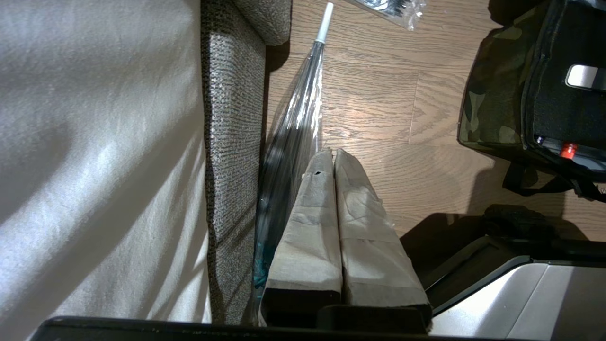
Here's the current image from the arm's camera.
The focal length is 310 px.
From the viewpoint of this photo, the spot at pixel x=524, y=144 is 0.401 metres away.
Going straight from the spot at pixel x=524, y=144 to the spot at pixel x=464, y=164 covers 0.167 metres.
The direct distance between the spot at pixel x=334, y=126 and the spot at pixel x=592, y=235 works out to 0.534 metres.
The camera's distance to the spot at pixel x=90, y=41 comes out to 0.117 metres.
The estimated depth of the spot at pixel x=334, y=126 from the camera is 0.563 metres.
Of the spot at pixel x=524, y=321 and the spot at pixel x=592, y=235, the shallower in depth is the spot at pixel x=524, y=321.
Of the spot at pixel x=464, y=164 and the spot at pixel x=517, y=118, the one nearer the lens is the spot at pixel x=517, y=118.
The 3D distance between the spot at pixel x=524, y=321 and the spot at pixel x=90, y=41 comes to 0.450 metres.
